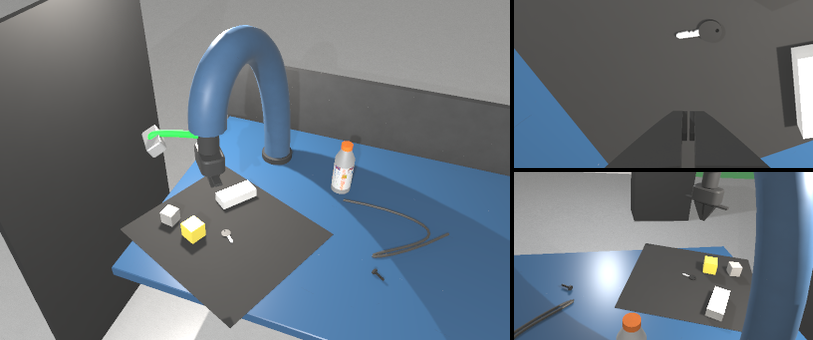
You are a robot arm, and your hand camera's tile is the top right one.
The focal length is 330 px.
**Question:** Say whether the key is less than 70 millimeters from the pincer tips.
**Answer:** No.

